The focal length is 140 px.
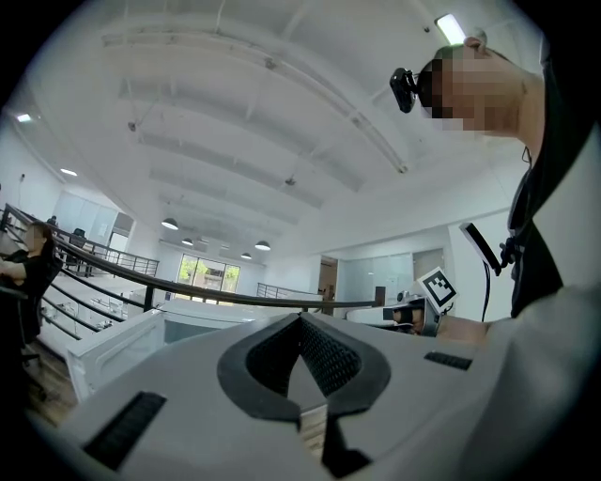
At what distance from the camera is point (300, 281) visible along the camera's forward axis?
5227 millimetres

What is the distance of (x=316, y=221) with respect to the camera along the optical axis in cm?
460.8

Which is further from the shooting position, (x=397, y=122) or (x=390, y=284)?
(x=390, y=284)

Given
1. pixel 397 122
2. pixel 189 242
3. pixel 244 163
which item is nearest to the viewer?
pixel 397 122

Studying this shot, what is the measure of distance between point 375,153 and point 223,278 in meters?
7.434

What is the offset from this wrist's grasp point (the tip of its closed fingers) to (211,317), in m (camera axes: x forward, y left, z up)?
(0.355, 0.359, -0.244)

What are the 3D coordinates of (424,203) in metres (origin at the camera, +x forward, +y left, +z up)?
(2.111, -2.301, 0.711)

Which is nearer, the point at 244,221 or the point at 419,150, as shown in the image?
the point at 419,150

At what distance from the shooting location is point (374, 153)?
8.090ft

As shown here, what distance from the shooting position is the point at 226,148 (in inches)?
110.78

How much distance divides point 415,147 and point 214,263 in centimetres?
815.2

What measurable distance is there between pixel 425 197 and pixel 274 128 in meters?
3.153

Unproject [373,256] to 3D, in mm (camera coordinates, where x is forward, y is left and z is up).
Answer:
(4736, -2562, -520)

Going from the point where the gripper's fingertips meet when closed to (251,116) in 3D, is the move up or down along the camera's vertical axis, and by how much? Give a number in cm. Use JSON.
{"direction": "up", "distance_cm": 236.6}

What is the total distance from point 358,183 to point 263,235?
4.988m

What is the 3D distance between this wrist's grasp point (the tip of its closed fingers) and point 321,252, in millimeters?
4144

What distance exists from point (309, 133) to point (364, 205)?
203.9 cm

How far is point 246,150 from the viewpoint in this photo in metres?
2.888

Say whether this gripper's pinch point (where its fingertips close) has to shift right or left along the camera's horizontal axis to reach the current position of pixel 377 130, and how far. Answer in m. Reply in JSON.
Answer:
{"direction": "right", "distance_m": 1.245}

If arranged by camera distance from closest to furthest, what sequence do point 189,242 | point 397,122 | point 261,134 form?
point 397,122 < point 261,134 < point 189,242

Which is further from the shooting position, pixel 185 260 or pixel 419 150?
pixel 185 260

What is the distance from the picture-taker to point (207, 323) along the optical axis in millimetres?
414

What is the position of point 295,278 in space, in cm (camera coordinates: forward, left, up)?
(548.7, 23.9, -146.6)

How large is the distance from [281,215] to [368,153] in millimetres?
3734

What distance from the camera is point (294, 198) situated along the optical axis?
4485mm

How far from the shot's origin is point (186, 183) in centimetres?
382.7

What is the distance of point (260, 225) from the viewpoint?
6263mm
